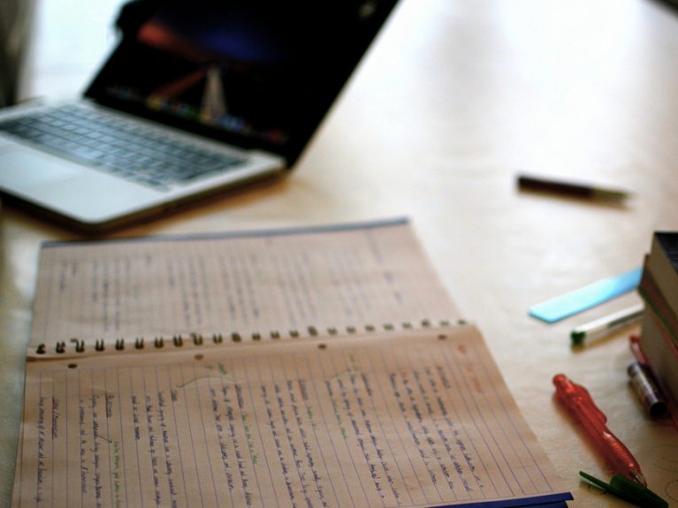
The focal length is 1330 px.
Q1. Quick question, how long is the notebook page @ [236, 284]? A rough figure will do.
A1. 316 millimeters

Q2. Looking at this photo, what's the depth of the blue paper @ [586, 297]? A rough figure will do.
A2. 1077 millimeters

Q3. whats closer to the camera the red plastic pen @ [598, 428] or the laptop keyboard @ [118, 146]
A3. The red plastic pen

